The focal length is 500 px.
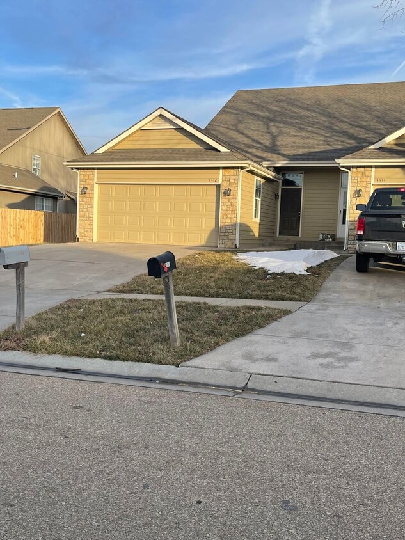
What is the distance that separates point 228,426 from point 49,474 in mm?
1467

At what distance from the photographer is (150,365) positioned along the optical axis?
5641 millimetres

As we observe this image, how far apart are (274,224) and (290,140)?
366 centimetres

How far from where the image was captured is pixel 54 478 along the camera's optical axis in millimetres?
3131

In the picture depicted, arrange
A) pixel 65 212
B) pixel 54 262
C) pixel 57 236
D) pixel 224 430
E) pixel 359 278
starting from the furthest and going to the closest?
pixel 65 212 > pixel 57 236 > pixel 54 262 > pixel 359 278 > pixel 224 430

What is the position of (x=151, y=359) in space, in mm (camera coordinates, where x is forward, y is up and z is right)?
(5797, -1027, -589)

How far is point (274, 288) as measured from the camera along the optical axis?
10.2 meters

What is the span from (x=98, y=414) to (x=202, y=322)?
3.28 m

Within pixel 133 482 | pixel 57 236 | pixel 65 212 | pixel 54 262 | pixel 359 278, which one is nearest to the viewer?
pixel 133 482

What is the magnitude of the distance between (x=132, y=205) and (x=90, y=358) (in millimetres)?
13770

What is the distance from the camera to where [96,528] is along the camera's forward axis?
2.62 m

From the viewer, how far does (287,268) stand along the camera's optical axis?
11.8 meters

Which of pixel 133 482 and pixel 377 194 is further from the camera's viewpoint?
pixel 377 194

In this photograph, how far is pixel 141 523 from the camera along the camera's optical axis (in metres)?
2.66

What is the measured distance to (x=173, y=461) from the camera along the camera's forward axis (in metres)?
3.40

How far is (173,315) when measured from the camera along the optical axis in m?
6.26

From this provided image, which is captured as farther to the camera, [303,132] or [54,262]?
[303,132]

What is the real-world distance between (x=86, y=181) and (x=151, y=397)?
16026 mm

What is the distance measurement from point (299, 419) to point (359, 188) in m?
13.9

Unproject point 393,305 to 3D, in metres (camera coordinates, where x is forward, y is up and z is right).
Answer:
(9.02, -0.64, 3.42)

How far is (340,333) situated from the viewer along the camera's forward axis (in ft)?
23.0

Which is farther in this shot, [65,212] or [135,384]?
[65,212]

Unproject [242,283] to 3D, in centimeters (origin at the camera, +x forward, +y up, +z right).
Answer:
(1075, -28, 85)
